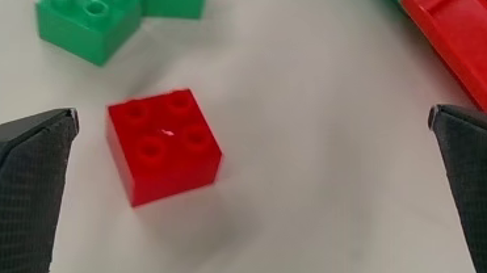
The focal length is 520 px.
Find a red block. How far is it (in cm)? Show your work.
Position in the image: (163, 146)
Edges: (149, 96), (178, 193)
Apparent size = √((178 − 149)² + (193 − 96)²) = 101 px
Real size ≈ 3.5 cm
Distance = focal length × real size ÷ apparent size = 520 × 3.5 ÷ 101 = 18.0 cm
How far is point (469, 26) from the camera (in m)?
0.222
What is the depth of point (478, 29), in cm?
22.0
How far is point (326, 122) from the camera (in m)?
0.217
